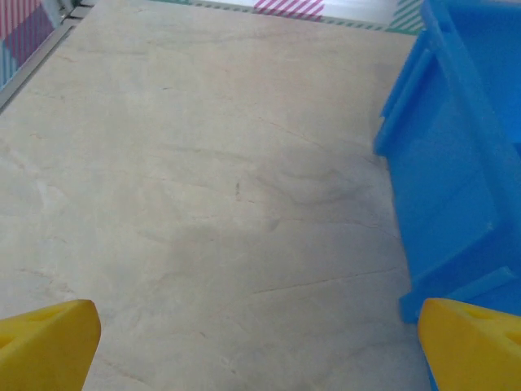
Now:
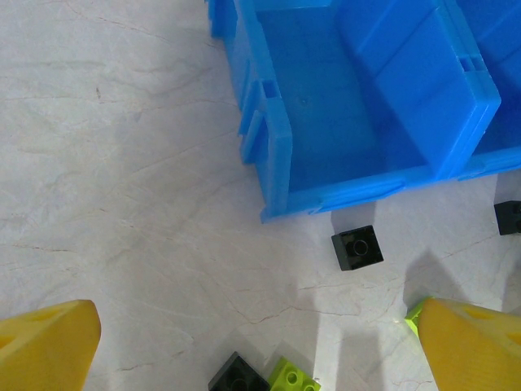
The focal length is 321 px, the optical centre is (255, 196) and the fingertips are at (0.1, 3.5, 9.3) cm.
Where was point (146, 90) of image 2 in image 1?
[290, 197]
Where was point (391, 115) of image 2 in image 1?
out of view
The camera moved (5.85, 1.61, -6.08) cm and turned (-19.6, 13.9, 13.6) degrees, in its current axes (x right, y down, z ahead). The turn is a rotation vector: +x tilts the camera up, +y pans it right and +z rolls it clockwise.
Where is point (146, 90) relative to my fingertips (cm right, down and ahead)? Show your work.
Same point in image 1: (290, 197)
Lens distortion: small
Without the rotation = (290, 197) rotated by (19.6, -13.9, -13.6) degrees = (197, 84)
Parallax in x = 197 - 146 = 51 px
Pixels from centre = 197 - 255 = -58 px
Depth = (focal length × move right - pixels from centre × move ahead) / parallax = (321 × 5.85 - (-58) × (-6.08)) / 51 = (1877.85 - 352.64) / 51 = 1525.21 / 51 = 29.9 cm
Right of the camera = (x - centre x) × depth / focal length = (146 - 255) × 29.9 / 321 = -10.2 cm
Down from the camera = (y - centre y) × depth / focal length = (90 - 196) × 29.9 / 321 = -9.9 cm
From the fingertips = (right, down, depth) - fingertips = (-10.2, -9.9, 29.9) - (0.1, 3.5, 9.3) = (-10.3, -13.4, 20.6) cm
Between the fingers? no
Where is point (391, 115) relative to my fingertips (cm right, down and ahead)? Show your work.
Same point in image 1: out of view, so can't triangulate
Depth by eye ≈ 29.1 cm
Right of the camera = (x - centre x) × depth / focal length = (391 - 255) × 29.1 / 321 = 12.3 cm
Down from the camera = (y - centre y) × depth / focal length = (115 - 196) × 29.1 / 321 = -7.3 cm
From the fingertips = (right, down, depth) - fingertips = (12.3, -7.3, 29.1) - (0.1, 3.5, 9.3) = (12.2, -10.8, 19.8) cm
Between the fingers? no
